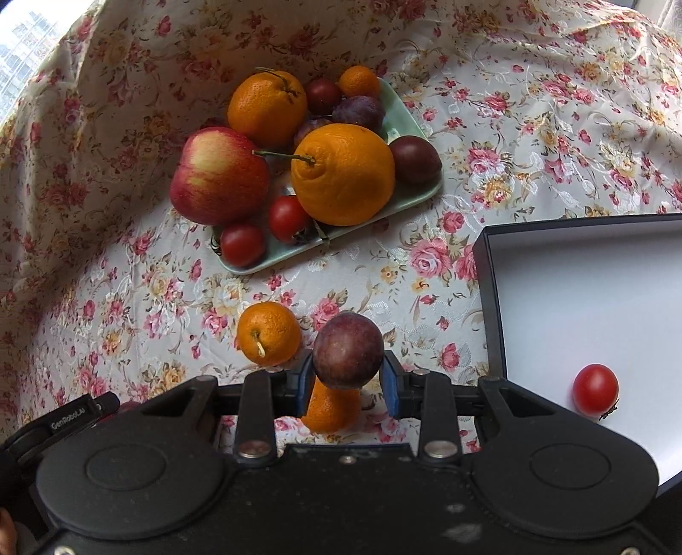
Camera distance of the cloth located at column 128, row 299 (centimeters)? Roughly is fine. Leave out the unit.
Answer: 26
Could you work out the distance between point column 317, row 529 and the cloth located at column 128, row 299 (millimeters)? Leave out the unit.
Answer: 305
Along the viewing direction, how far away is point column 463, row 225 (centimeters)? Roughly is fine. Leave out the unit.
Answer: 22
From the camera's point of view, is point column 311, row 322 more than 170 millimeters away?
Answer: yes
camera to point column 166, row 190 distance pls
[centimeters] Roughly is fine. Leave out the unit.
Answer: 27
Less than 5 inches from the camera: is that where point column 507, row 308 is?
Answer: no
